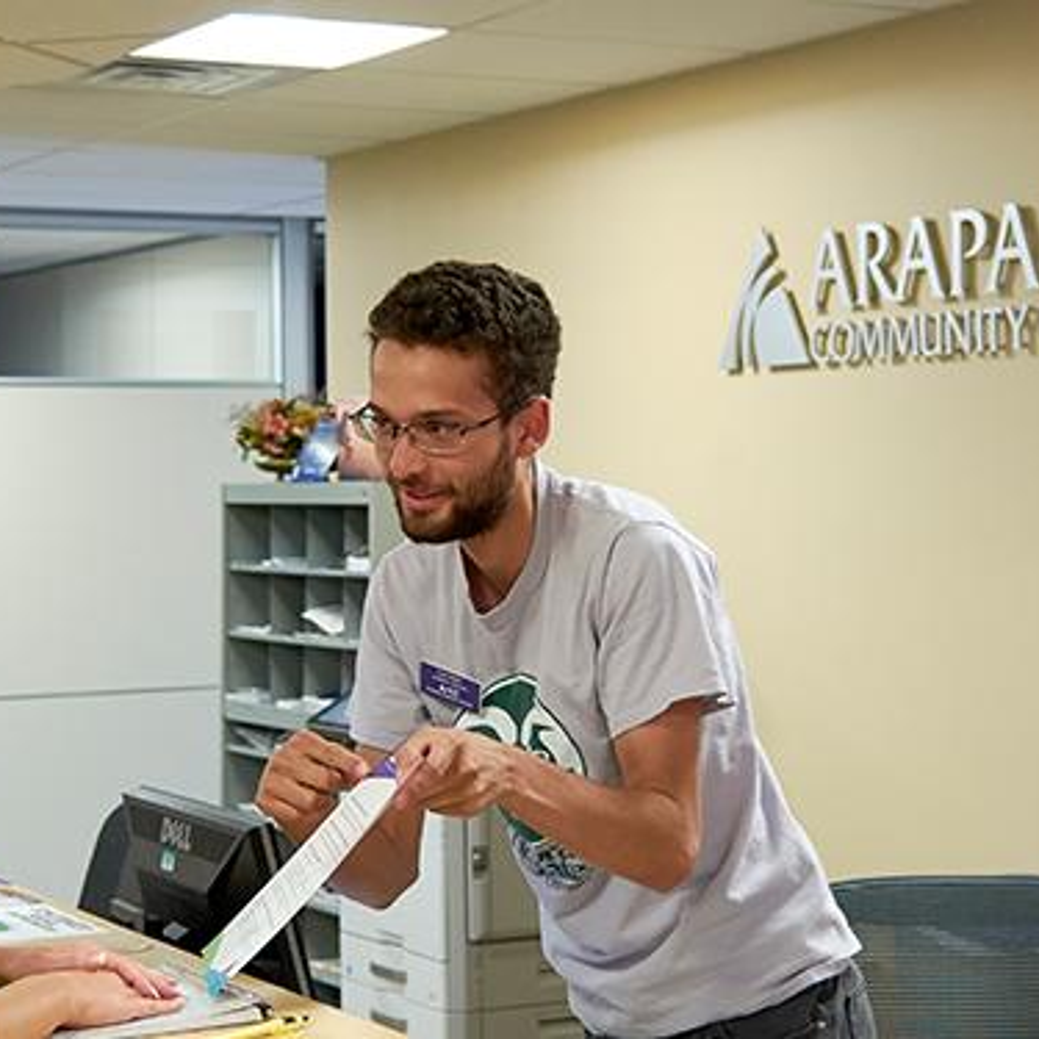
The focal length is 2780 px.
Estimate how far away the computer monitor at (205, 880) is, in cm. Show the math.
Edge pixels: (79, 897), (319, 987)
Actual size ≈ 27.7 cm
Size in the image = sqrt((319 - 79)^2 + (987 - 897)^2) = 256 px
Distance = focal length * actual size / size in the image = 2780 * 27.7 / 256 = 300.8 cm
